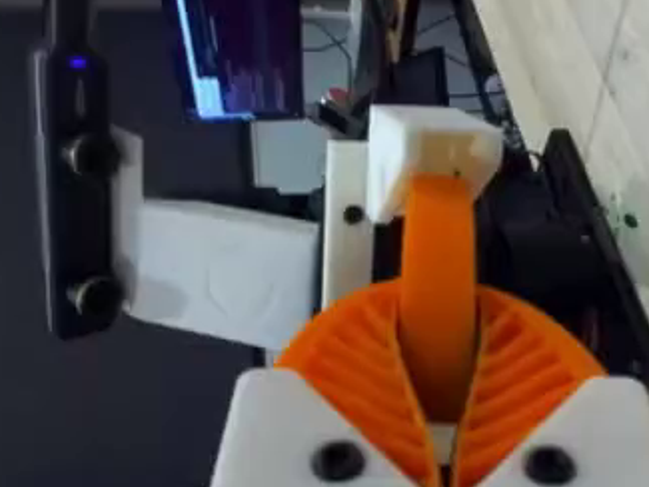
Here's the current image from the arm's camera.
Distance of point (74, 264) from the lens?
Approximately 33cm
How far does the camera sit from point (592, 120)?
Approximately 49cm
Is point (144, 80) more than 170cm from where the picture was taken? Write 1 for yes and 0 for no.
1
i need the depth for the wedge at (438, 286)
Approximately 18cm
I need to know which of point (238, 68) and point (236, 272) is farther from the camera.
Point (238, 68)
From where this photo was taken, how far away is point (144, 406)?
Approximately 317cm
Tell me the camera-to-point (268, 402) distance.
Approximately 16cm
